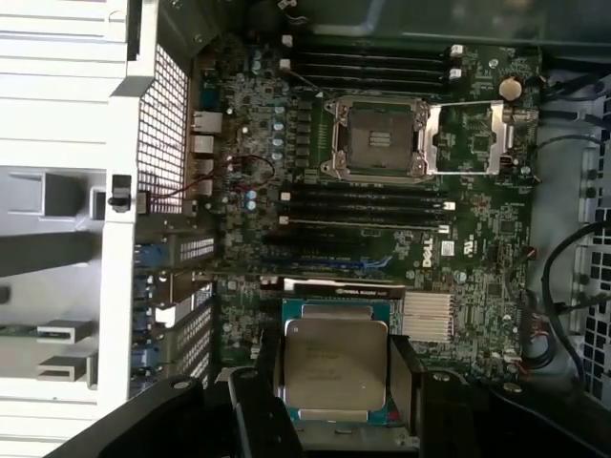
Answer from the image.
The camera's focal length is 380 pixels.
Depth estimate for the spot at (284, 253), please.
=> 34.6 cm
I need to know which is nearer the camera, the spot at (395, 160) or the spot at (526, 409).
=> the spot at (526, 409)
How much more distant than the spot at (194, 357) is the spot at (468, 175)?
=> 4.7 cm
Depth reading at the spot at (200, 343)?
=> 31.2 cm
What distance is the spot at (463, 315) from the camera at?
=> 34.8 cm
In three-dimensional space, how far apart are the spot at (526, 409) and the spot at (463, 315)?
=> 26.5 cm
